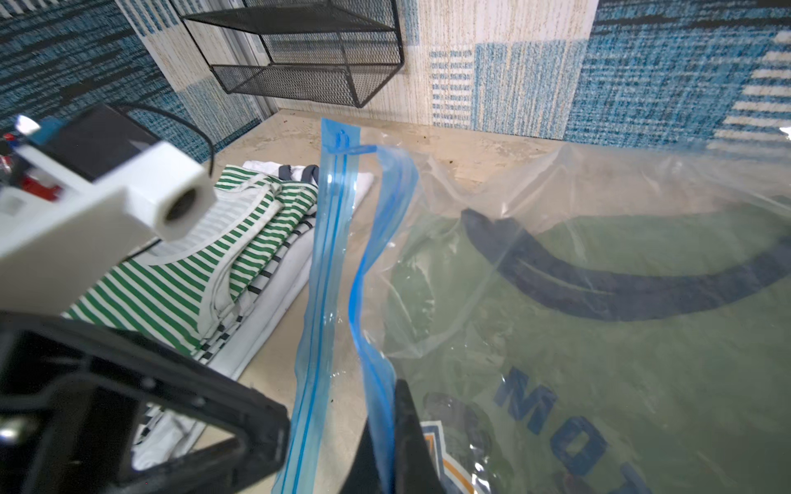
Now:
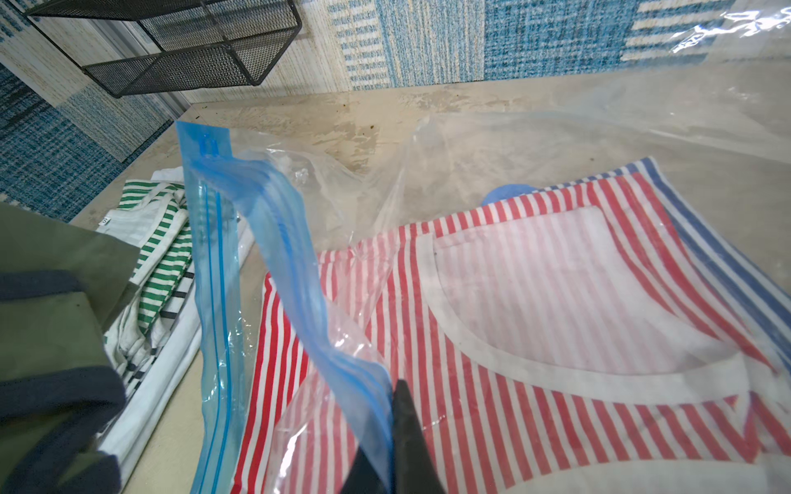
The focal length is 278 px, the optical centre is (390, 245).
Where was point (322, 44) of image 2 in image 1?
[415, 81]
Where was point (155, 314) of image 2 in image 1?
[244, 286]
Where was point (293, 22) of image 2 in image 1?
[397, 60]
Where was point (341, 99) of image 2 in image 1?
[422, 131]
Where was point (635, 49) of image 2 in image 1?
[724, 141]
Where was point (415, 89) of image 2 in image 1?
[494, 136]
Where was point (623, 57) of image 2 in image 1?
[709, 145]
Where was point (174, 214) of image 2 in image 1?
[270, 203]
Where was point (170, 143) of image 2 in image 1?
[259, 139]
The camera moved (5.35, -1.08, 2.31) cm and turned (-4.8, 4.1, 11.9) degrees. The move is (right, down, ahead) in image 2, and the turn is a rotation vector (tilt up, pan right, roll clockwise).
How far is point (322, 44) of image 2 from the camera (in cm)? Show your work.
Same point in image 1: (415, 81)
Lens distortion: small, but non-square pixels can throw off triangulation
Depth ≈ 40.1 cm
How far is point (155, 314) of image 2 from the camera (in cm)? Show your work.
Same point in image 1: (244, 286)
Lens distortion: small
Corrected for the turn = (244, 286) rotated by (4.8, -4.1, -11.9) degrees = (230, 296)
Shift in x = 230 − 155 = 75 px
Pixels from centre = 230 − 390 = -160 px
Depth = (focal length × move right − pixels from centre × move ahead) ÷ shift = (278 × 5.35 − (-160) × 2.31) ÷ 75 = (1487.3 − (-369.6)) ÷ 75 = 1856.9 ÷ 75 = 24.8 cm
